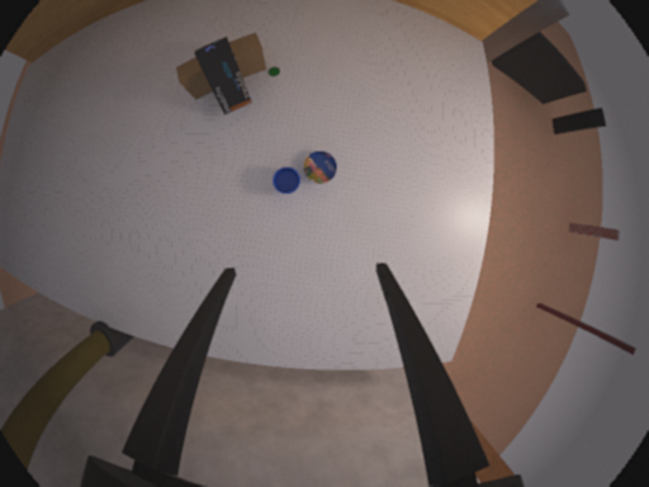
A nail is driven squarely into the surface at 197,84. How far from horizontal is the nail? roughly 0°
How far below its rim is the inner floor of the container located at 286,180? roughly 2.1 cm
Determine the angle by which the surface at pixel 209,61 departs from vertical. roughly 33°
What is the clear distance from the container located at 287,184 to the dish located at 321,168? roughly 1.0 cm
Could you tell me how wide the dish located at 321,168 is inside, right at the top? roughly 4.8 cm
